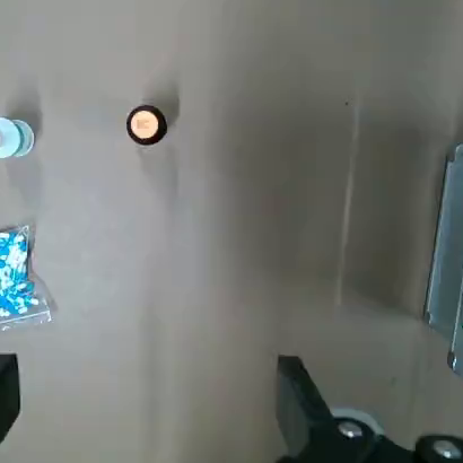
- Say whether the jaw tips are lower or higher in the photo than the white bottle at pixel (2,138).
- lower
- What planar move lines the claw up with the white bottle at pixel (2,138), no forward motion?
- left by 18.2cm; up by 9.9cm
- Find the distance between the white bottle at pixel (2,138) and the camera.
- 47.2cm
